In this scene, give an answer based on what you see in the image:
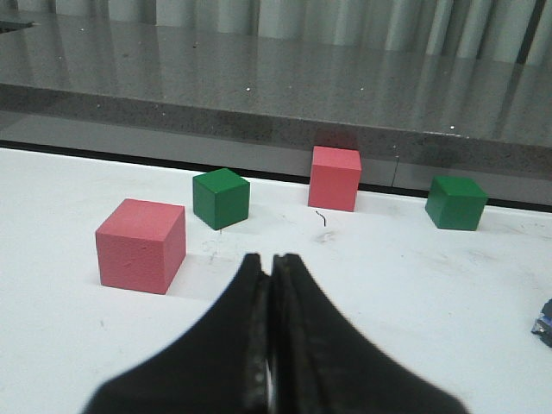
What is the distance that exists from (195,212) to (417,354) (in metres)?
0.282

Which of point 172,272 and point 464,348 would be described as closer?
point 464,348

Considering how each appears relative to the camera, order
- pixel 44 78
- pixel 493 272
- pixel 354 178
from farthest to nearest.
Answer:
pixel 44 78 → pixel 354 178 → pixel 493 272

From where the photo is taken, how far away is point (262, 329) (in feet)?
0.278

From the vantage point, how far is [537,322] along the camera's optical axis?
0.378 metres

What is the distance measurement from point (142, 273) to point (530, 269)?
1.324ft

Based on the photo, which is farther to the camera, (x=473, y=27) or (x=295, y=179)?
(x=473, y=27)

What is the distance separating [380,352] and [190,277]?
1.154ft

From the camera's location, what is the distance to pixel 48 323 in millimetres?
344

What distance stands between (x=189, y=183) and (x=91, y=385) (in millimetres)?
309

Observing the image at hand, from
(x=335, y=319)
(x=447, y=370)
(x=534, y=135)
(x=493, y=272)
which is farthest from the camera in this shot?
(x=534, y=135)

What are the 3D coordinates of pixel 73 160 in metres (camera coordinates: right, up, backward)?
(-0.286, 0.038, -0.601)

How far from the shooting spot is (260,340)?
7.8 centimetres

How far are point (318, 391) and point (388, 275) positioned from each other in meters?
0.390

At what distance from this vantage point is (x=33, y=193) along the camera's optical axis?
0.517 metres

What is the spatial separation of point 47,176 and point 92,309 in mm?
268

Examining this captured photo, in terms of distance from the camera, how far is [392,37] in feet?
3.583

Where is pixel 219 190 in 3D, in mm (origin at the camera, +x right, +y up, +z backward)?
(-62, -2, -461)

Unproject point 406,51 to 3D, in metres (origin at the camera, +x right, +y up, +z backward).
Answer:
(0.339, 0.357, -1.112)

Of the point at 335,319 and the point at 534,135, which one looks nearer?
the point at 335,319

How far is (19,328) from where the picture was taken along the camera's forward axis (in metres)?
0.337

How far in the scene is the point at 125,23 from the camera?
110.9 cm

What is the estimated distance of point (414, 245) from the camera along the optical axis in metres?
0.485
